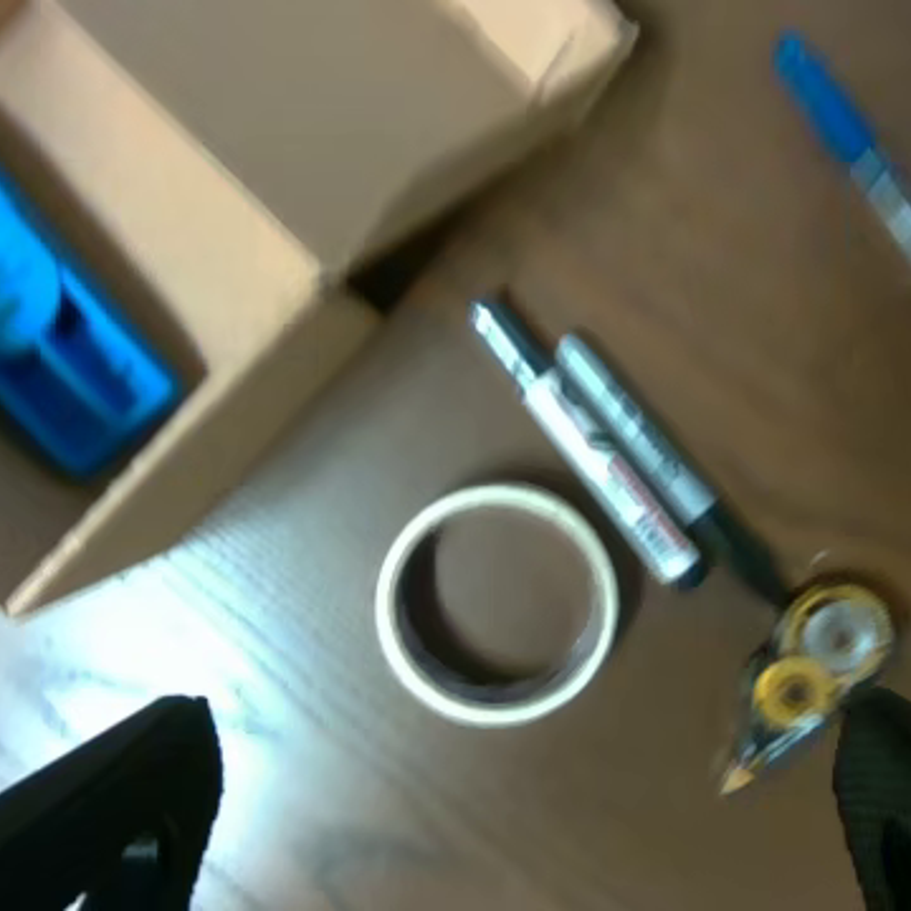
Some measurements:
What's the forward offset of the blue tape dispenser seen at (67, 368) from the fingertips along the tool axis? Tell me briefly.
The blue tape dispenser: 21.6 centimetres.
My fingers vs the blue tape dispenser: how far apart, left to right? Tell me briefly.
16.9 centimetres left, approximately.
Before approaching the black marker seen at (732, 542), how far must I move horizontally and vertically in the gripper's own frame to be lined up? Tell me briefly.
It's 8.2 centimetres right and 9.4 centimetres down.
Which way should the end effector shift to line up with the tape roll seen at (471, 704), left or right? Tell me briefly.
That's left.
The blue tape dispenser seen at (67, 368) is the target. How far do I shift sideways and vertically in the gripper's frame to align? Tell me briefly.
Move the gripper 16.9 centimetres left and 2.7 centimetres down.
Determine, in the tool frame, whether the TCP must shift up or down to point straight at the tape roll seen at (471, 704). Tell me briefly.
Move the gripper down.
